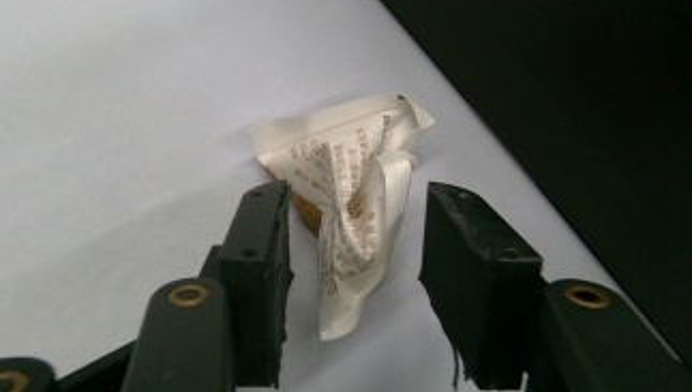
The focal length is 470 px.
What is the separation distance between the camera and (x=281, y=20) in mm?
138

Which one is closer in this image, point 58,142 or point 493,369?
point 493,369

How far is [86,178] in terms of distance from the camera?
11.4 cm

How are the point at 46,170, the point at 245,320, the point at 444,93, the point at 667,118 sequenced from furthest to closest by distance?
the point at 444,93 > the point at 46,170 > the point at 667,118 > the point at 245,320

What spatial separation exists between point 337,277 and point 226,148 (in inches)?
2.12

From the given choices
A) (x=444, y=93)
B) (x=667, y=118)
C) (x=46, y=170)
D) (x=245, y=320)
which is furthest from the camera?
(x=444, y=93)

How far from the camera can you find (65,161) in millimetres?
114

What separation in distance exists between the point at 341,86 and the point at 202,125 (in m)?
0.041

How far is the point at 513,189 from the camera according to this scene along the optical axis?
0.135 metres

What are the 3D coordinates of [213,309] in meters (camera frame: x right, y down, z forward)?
(-0.018, 0.015, 0.061)

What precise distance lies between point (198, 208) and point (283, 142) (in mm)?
31

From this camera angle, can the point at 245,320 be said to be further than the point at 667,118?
No

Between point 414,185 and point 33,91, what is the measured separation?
106 mm

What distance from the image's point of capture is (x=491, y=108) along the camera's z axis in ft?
0.431

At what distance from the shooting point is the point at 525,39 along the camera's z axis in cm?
11.0

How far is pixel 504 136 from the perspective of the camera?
0.439 ft

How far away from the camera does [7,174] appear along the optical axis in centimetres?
11.1

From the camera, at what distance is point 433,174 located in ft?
0.432

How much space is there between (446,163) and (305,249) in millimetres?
47

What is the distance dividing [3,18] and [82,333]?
9.1 cm

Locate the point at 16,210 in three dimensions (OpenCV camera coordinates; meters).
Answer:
(-0.081, 0.004, 0.109)

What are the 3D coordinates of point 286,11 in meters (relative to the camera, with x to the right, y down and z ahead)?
(-0.018, -0.056, 0.139)

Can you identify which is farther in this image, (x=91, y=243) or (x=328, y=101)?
(x=328, y=101)
